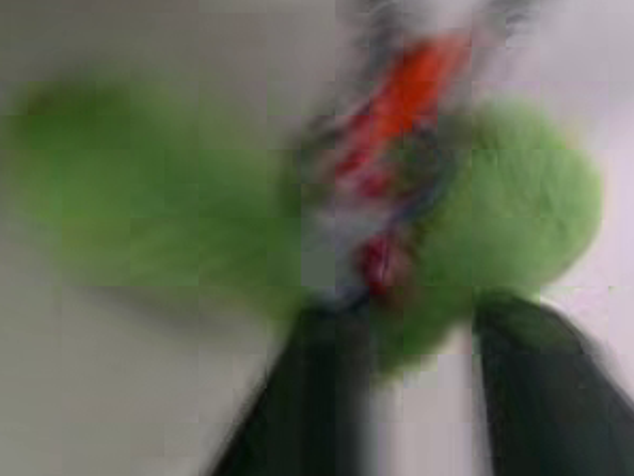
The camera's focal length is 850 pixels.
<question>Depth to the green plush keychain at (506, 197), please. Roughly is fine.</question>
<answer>approx. 10 cm</answer>
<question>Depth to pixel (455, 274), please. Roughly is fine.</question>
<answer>approx. 10 cm</answer>
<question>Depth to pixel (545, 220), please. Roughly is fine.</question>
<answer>approx. 10 cm</answer>
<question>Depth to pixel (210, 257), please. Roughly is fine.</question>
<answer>approx. 10 cm</answer>
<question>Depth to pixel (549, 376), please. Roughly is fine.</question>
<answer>approx. 8 cm</answer>
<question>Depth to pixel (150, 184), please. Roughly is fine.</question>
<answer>approx. 10 cm</answer>
